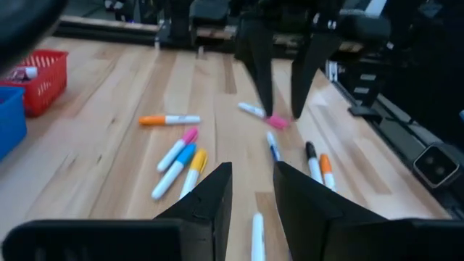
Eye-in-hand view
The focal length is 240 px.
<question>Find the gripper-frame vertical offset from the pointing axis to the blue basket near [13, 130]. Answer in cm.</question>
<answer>down by 3.2 centimeters</answer>
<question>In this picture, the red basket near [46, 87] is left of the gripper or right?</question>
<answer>left</answer>
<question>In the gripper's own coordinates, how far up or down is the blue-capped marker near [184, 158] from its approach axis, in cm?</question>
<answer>down by 6.8 centimeters</answer>
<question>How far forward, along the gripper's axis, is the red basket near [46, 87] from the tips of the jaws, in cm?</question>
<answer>22.3 centimeters</answer>
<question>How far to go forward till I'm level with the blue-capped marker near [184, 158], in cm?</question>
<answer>15.4 centimeters</answer>
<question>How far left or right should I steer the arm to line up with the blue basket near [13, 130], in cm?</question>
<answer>left by 26.0 centimeters</answer>
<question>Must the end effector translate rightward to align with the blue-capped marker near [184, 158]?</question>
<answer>no</answer>
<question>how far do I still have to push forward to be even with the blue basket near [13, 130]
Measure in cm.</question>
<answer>15.1 centimeters</answer>
